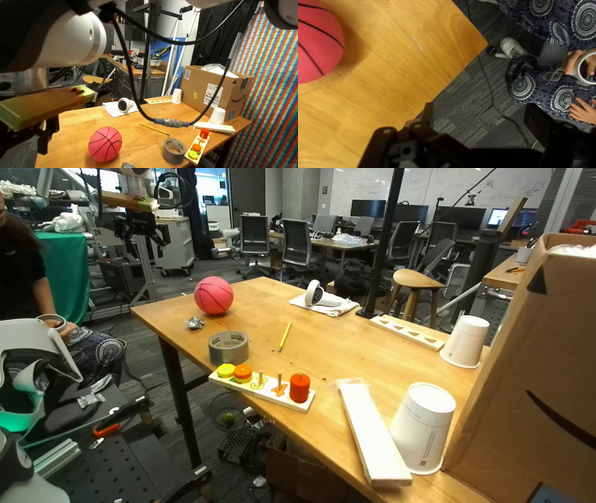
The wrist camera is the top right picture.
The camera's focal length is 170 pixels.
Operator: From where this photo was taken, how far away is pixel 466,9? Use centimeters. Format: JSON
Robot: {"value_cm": 110.8}
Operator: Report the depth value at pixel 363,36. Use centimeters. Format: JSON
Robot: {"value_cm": 27.2}
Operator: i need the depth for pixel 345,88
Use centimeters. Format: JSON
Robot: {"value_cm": 30.2}
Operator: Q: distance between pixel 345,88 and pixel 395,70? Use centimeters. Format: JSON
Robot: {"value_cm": 9.5}
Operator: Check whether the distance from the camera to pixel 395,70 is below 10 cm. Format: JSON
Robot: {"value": false}
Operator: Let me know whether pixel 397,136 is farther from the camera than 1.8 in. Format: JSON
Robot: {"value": true}
